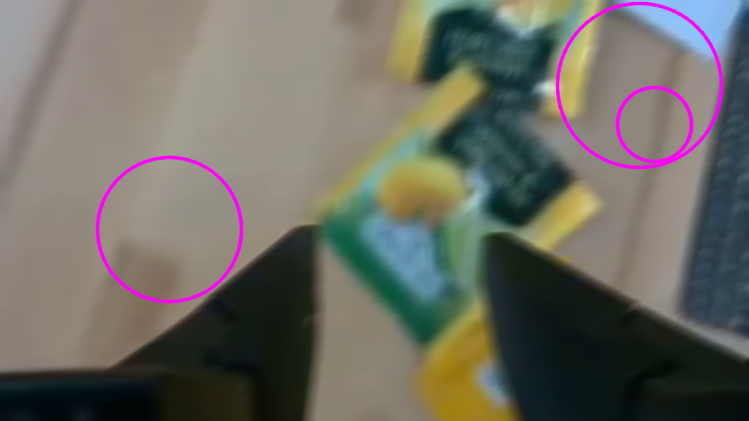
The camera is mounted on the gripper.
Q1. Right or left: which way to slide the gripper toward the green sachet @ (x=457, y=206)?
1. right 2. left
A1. 1

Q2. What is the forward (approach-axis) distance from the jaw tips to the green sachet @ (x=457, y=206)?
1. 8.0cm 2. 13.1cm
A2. 1

